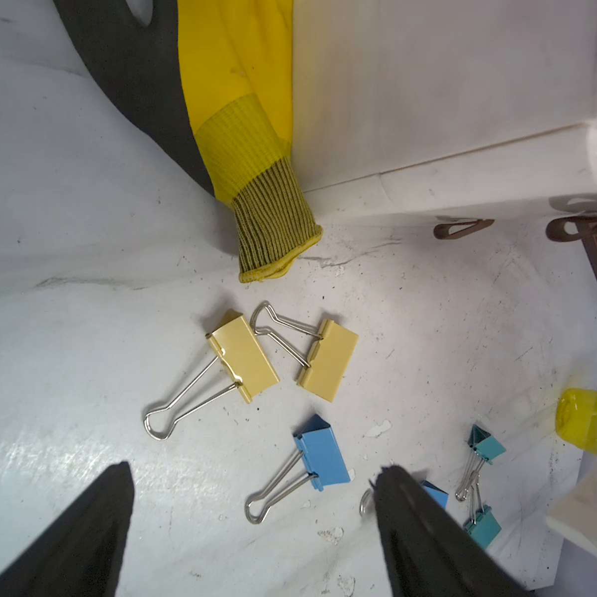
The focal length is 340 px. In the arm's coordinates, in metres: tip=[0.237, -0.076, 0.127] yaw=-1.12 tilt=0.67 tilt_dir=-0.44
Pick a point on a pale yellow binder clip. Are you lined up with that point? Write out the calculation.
Pale yellow binder clip: at (239, 351)
Where the gripper would land if lowered straight down: (154, 375)
Gap right in the image ≈ 0.047 m
Gap up in the image ≈ 0.010 m
Image right, in the arm's axes = (cos(yaw), sin(yaw)) = (cos(-1.12), sin(-1.12)) = (0.436, -0.900)
Image up, in the arm's axes = (-sin(yaw), cos(yaw)) = (0.900, 0.436)
Move = gap right · image right + gap up · image up = 0.047 · (0.436, -0.900) + 0.010 · (0.900, 0.436) = (0.029, -0.038) m
Goal = tip + move = (0.237, -0.076) + (0.029, -0.038) = (0.266, -0.114) m
Distance to move = √(0.029² + (-0.038)²) = 0.048 m
Lined up (within 0.02 m)? 0.048 ≥ 0.02, so no
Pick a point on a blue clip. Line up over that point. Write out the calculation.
Blue clip: at (318, 450)
Where the gripper would land if lowered straight down: (154, 375)
Gap right in the image ≈ 0.117 m
Gap up in the image ≈ -0.070 m
Image right, in the arm's axes = (cos(yaw), sin(yaw)) = (cos(-1.12), sin(-1.12)) = (0.436, -0.900)
Image up, in the arm's axes = (-sin(yaw), cos(yaw)) = (0.900, 0.436)
Move = gap right · image right + gap up · image up = 0.117 · (0.436, -0.900) + (-0.070) · (0.900, 0.436) = (-0.012, -0.136) m
Goal = tip + move = (0.237, -0.076) + (-0.012, -0.136) = (0.225, -0.212) m
Distance to move = √((-0.012)² + (-0.136)²) = 0.137 m
Already lined up (within 0.02 m)? 0.137 ≥ 0.02, so no
